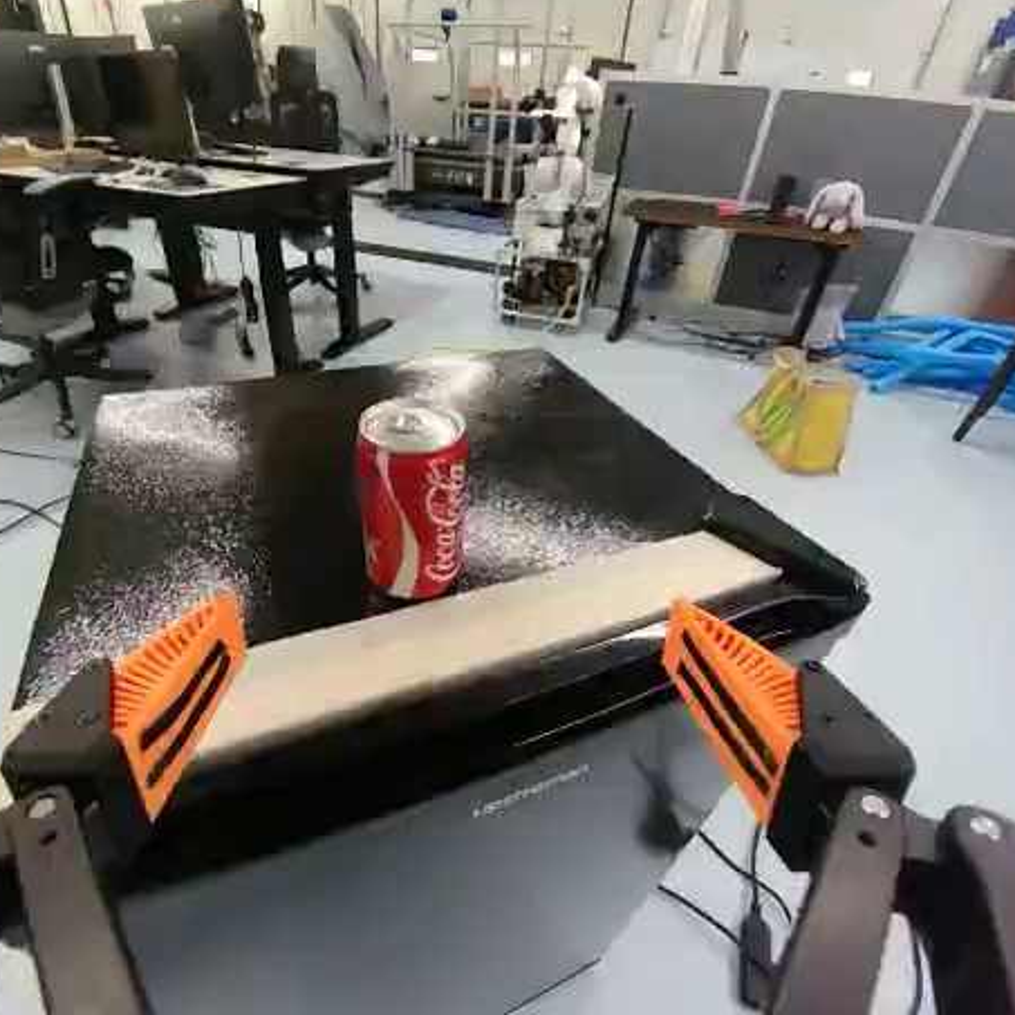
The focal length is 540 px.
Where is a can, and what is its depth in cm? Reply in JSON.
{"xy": [413, 503], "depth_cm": 27.4}
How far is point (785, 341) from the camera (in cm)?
303.4
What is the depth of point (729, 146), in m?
2.81
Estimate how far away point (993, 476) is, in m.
2.06
